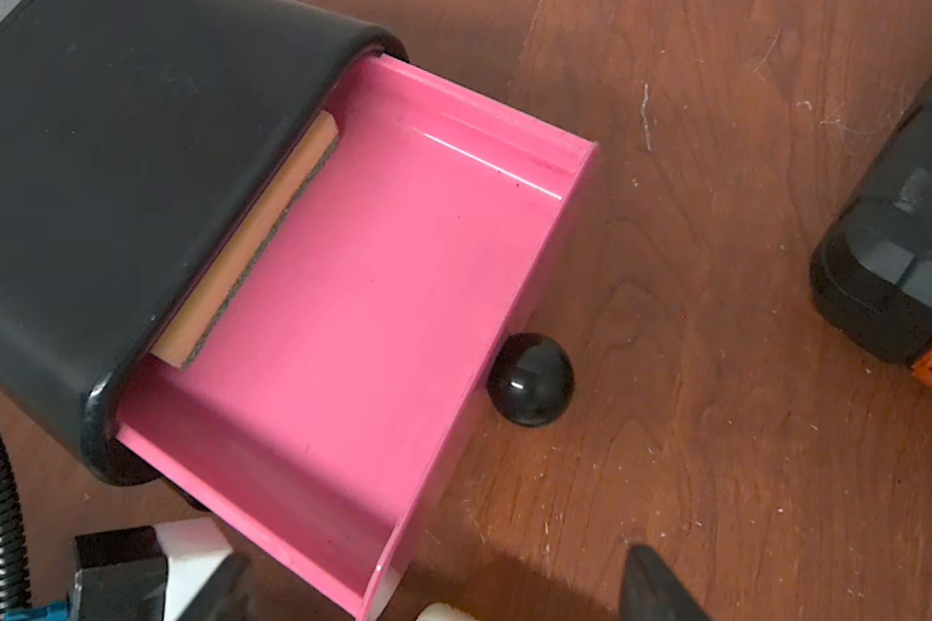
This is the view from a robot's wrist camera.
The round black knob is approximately 3.2 cm in width.
